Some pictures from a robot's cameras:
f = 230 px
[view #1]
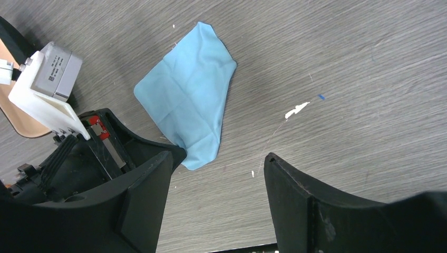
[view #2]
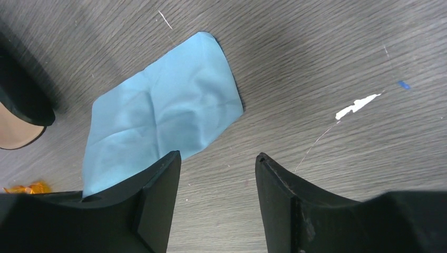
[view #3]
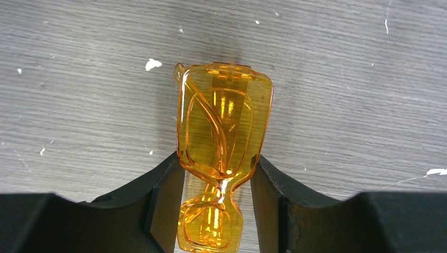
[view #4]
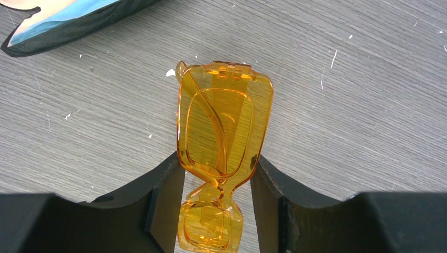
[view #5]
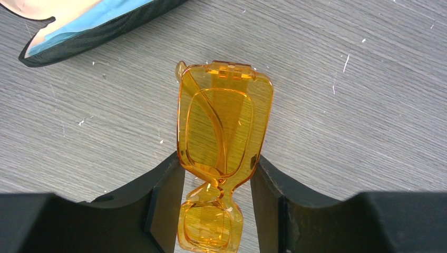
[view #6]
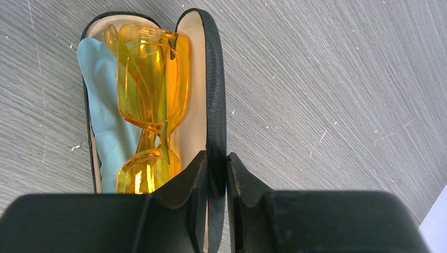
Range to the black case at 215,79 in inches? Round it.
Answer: 5 inches
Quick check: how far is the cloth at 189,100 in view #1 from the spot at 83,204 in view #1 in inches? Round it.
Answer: 9 inches
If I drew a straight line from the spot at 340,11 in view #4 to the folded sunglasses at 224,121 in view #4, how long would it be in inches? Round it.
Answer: 7 inches
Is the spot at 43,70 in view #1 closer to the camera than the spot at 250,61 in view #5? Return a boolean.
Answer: True
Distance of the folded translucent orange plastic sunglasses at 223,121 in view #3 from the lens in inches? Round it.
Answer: 5 inches
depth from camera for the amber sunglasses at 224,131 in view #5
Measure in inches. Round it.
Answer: 5 inches
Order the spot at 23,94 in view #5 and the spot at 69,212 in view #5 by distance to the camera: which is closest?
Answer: The spot at 69,212 in view #5
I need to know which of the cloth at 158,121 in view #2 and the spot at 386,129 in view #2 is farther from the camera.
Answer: The cloth at 158,121 in view #2
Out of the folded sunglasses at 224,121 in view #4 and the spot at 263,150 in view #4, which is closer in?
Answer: The folded sunglasses at 224,121 in view #4
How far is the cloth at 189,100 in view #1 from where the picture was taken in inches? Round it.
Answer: 11 inches
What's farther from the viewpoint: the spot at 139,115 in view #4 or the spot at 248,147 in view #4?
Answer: The spot at 139,115 in view #4
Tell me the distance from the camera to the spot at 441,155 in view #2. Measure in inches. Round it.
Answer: 6 inches
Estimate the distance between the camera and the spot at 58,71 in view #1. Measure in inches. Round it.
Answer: 7 inches
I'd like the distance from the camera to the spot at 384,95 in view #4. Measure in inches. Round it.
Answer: 9 inches
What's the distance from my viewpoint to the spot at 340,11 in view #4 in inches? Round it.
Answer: 8 inches
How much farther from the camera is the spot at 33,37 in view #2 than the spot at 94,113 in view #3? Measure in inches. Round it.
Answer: 3 inches
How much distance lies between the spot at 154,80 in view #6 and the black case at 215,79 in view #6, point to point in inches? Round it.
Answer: 2 inches
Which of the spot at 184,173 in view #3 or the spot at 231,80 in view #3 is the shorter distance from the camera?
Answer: The spot at 231,80 in view #3
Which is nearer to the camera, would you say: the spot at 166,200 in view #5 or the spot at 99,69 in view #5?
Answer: The spot at 166,200 in view #5
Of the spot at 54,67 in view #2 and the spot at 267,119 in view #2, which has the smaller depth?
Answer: The spot at 267,119 in view #2
